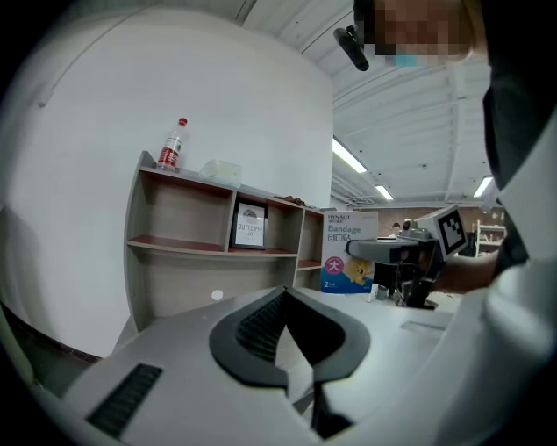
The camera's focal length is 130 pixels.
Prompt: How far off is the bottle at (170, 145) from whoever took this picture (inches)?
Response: 13.4 inches.

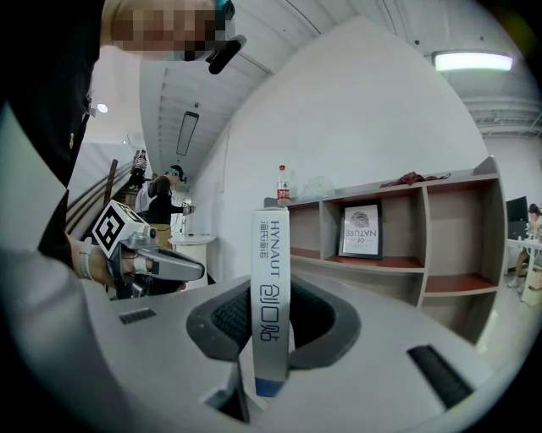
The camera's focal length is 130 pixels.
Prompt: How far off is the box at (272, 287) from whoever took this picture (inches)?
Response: 3.0 inches.

